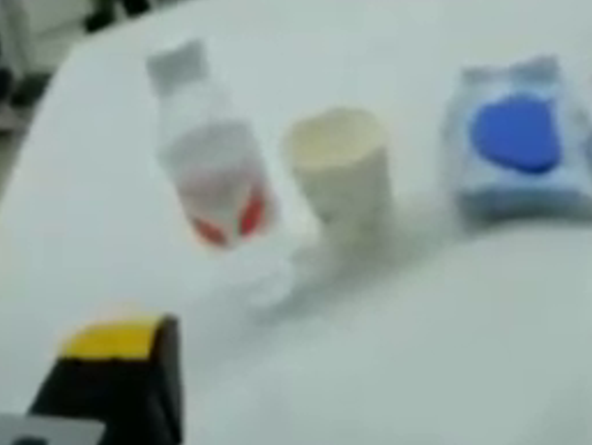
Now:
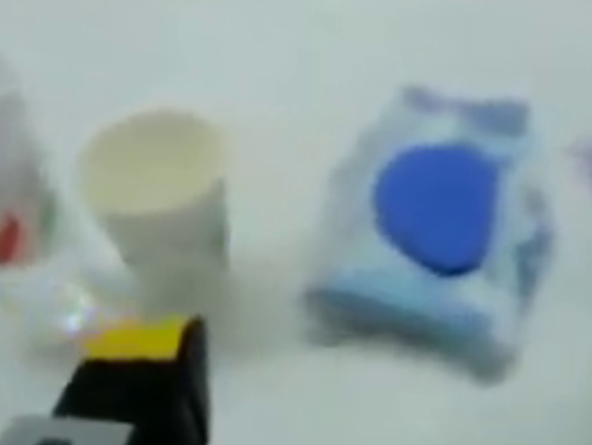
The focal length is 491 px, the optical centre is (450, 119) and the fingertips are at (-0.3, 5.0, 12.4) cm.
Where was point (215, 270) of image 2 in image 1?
[388, 208]
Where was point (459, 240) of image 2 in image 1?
[541, 150]
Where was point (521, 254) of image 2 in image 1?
[584, 148]
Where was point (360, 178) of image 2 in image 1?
[458, 134]
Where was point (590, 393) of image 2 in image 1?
out of view
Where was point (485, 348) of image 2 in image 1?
[583, 205]
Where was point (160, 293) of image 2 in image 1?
[355, 234]
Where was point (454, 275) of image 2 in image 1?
[546, 170]
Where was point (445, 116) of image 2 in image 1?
[500, 80]
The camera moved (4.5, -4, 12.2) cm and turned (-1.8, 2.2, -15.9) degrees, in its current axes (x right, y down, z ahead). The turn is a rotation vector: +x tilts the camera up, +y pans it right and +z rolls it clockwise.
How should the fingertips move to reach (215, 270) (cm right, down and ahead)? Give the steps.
Match in image 1: (388, 208)
Lens distortion: too large to triangulate
Depth by eye ≈ 21.0 cm
Right of the camera ≈ -11.4 cm
Down from the camera ≈ 7.3 cm
Offset = (right, down, depth) - fingertips = (-11.4, 7.3, 21.0) - (-0.3, 5.0, 12.4) = (-11.1, 2.3, 8.6) cm
Is that point where the fingertips would close? no
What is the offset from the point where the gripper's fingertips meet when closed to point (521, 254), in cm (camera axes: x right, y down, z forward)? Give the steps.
Match in image 1: (584, 148)
Lens distortion: small
Without the rotation = (584, 148) rotated by (1.8, -2.2, 15.9) degrees = (553, 165)
Disparity in y = 165 - 254 = -89 px
Pixels from centre = 165 - 119 = 46 px
Depth = (focal length * move down - pixels from centre * move ahead) / disparity = (491 * (-4) - 46 * 12.2) / (-89) = (-1964 - 561.2) / (-89) = -2525.2 / (-89) = 28.4 cm
Right of the camera ≈ 4.2 cm
Down from the camera ≈ 8.1 cm
Offset = (right, down, depth) - fingertips = (4.2, 8.1, 28.4) - (-0.3, 5.0, 12.4) = (4.5, 3.1, 16.0) cm
Is that point where the fingertips would close? no
